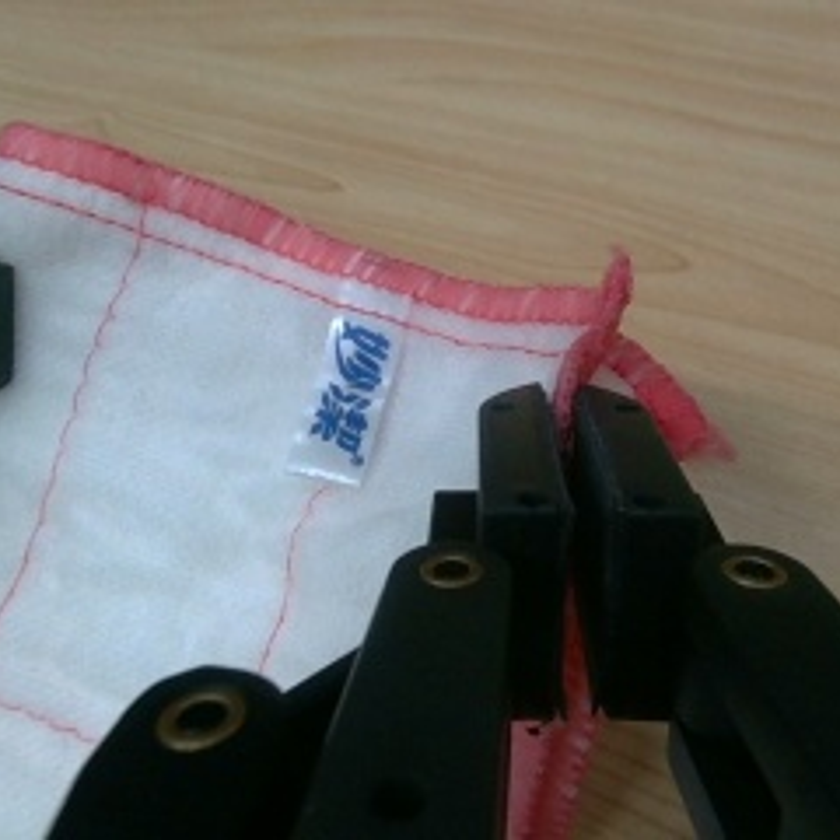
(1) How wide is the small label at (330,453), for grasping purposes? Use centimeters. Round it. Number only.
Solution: 1
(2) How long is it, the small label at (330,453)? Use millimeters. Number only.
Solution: 27
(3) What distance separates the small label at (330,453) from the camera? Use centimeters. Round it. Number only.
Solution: 11
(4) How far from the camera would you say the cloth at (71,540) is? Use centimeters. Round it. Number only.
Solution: 11
